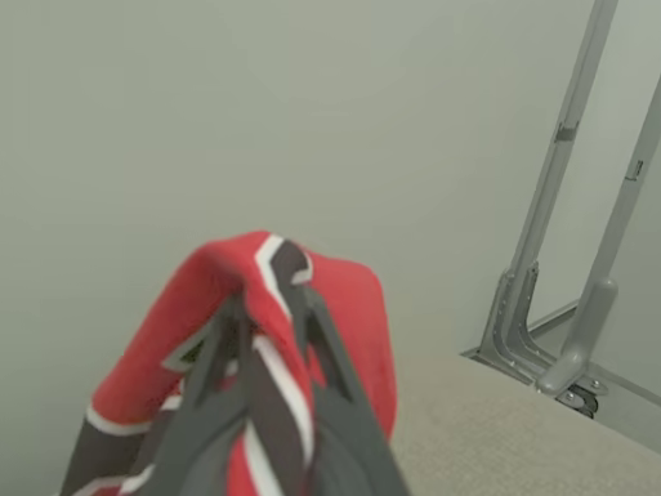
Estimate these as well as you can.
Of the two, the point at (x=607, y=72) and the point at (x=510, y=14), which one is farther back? The point at (x=607, y=72)
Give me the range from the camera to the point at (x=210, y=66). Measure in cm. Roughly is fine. 59 centimeters
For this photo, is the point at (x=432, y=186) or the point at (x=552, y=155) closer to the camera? The point at (x=432, y=186)
